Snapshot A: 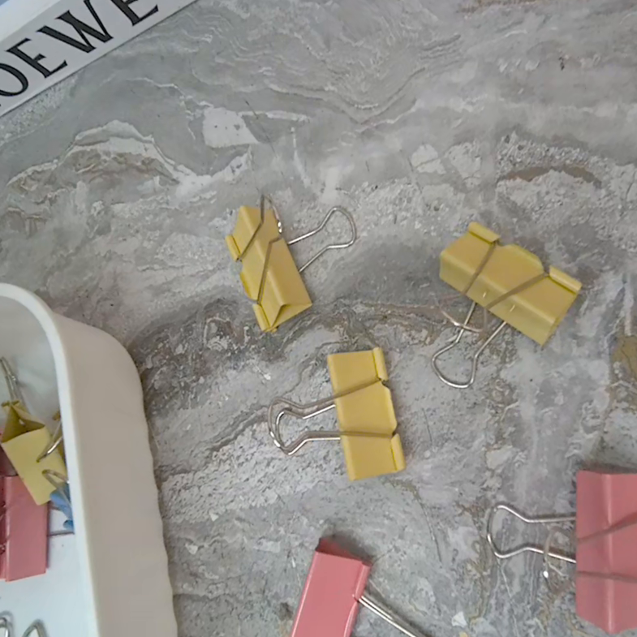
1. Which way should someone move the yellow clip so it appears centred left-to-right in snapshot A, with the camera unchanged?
left
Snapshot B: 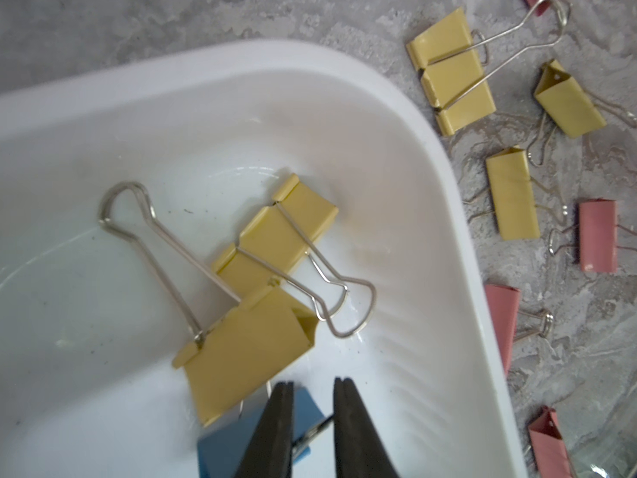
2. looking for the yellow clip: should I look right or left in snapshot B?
right
